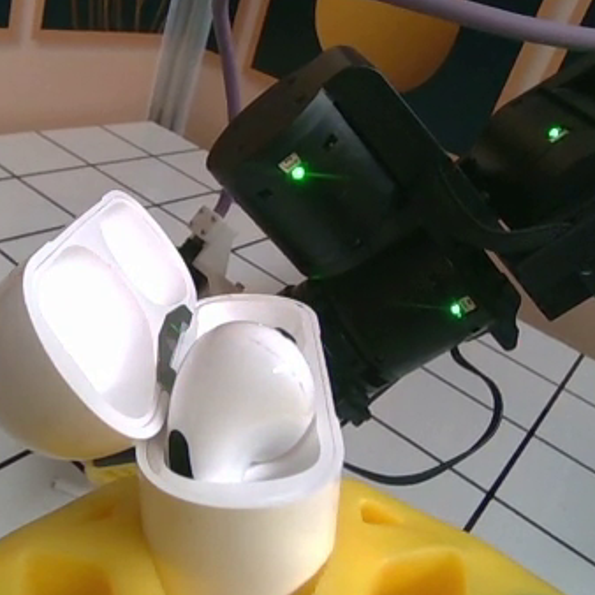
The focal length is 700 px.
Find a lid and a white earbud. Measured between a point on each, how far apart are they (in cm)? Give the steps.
Lid: pixel (104, 286), depth ≈ 7.7 cm
White earbud: pixel (242, 396), depth ≈ 6.8 cm
Offset across the image ≈ 1.8 cm
Depth offset = 7.7 - 6.8 = 0.9 cm
Straight-line distance = √(offset across the image² + depth offset²) = √(1.8² + 0.9²) = 2.0 cm
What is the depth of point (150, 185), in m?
0.752
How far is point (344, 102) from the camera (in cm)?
23.2
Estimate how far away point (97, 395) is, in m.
0.064
